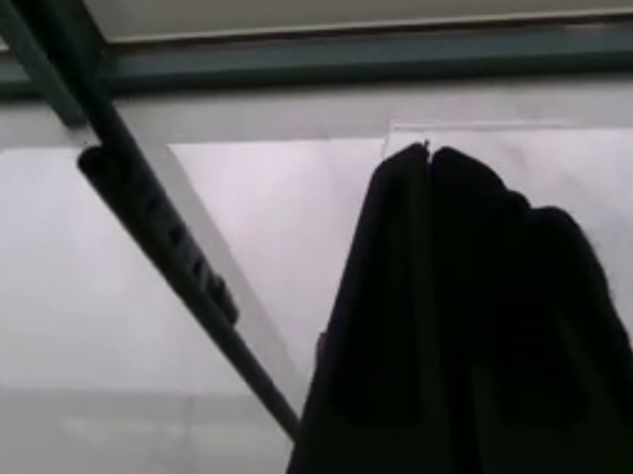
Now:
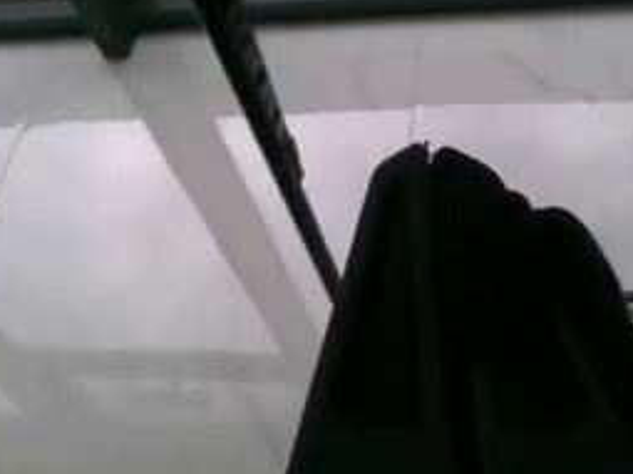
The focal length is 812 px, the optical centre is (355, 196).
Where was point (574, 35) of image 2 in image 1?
[555, 106]
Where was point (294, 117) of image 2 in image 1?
[259, 194]
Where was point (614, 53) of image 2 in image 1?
[596, 126]
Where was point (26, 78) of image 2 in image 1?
out of view
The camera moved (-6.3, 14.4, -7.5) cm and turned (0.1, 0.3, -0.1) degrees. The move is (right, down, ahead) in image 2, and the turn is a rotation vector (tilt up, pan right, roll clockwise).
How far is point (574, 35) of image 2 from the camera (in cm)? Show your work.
Same point in image 1: (555, 106)
Lens distortion: small
With the camera's turn undone = (555, 106) rotated by (-0.1, -0.3, 0.1) degrees = (551, 108)
Shift in y = 108 - 35 = 73 px
Pixels from centre = 108 - 196 = -88 px
Depth = (focal length × move down - pixels from centre × move ahead) / shift = (812 × 14.4 - (-88) × (-7.5)) / 73 = (11692.8 - 660) / 73 = 11032.8 / 73 = 151.1 cm
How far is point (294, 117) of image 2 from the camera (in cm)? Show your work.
Same point in image 1: (259, 194)
Lens distortion: small
With the camera's turn undone = (259, 194) rotated by (-0.1, -0.3, 0.1) degrees = (255, 195)
Shift in y = 195 - 117 = 78 px
Pixels from centre = 195 - 196 = -1 px
Depth = (focal length × move down - pixels from centre × move ahead) / shift = (812 × 14.4 - (-1) × (-7.5)) / 78 = (11692.8 - 7.5) / 78 = 11685.3 / 78 = 149.8 cm
